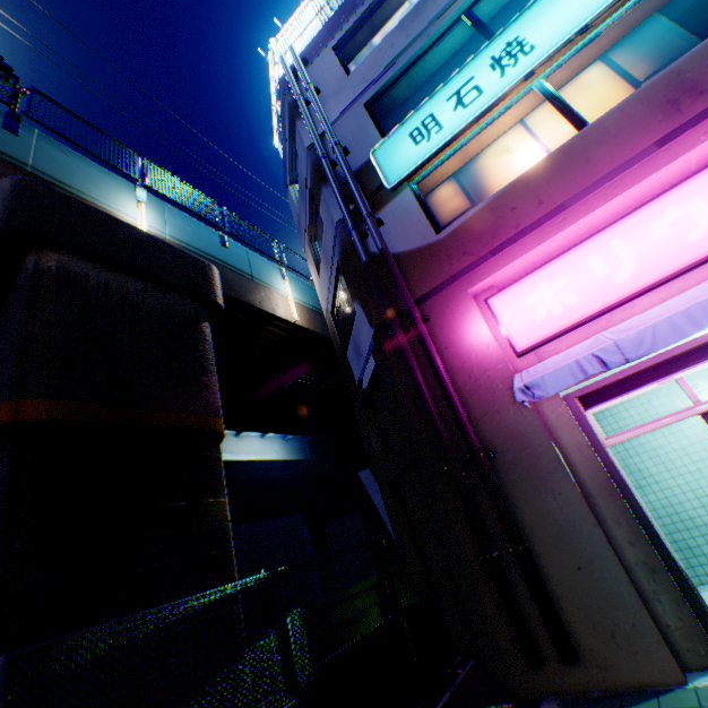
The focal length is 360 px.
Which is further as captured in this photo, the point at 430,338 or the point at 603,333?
the point at 430,338

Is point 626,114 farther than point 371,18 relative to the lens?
No

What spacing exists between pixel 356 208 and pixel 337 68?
4.84 meters

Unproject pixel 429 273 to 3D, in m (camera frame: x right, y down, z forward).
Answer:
(1.40, -1.51, 6.75)

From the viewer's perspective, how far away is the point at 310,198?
1077 cm

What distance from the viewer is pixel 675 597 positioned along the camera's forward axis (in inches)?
164

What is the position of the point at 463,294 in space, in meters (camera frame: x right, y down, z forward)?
(1.89, -1.03, 6.26)

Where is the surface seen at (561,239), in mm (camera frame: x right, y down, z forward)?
(3276, -1815, 5725)

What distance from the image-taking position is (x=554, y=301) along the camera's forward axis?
215 inches

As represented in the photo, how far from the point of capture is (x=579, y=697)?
13.7 ft

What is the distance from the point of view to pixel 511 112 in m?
6.95

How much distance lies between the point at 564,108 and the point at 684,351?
4377mm

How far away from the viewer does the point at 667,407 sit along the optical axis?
6937mm

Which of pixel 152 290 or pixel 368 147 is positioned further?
pixel 368 147

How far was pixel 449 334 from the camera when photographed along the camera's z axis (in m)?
6.24

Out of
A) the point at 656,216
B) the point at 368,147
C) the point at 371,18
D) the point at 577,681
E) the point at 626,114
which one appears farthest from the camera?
the point at 371,18

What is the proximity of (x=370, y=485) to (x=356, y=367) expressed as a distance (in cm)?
3118

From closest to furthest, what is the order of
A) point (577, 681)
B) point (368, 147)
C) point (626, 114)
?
point (577, 681)
point (626, 114)
point (368, 147)

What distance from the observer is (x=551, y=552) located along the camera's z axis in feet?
15.5

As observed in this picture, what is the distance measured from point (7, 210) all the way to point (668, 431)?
39.8 feet

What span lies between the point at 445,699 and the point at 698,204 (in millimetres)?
7619

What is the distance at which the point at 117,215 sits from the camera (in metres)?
8.49

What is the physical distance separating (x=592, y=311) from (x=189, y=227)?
1009 cm
